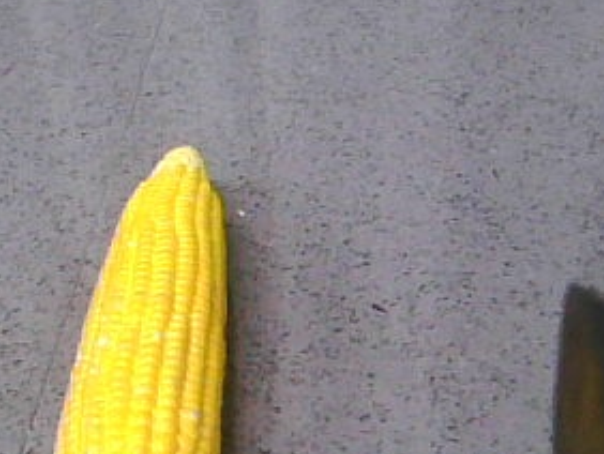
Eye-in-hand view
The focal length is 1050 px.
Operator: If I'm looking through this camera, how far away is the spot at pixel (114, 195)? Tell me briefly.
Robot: The spot at pixel (114, 195) sits 47.7 cm from the camera.
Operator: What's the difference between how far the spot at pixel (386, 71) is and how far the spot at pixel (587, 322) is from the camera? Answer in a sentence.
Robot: The camera's distance to the spot at pixel (386, 71) is greater than its distance to the spot at pixel (587, 322) by 42.5 cm.
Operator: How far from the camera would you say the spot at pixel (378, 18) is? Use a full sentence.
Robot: The camera's distance to the spot at pixel (378, 18) comes out to 58.4 cm.
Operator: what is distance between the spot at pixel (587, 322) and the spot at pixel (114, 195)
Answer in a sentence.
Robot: The spot at pixel (587, 322) and the spot at pixel (114, 195) are 37.7 cm apart.
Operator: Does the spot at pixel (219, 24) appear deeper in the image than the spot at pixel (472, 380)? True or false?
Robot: True
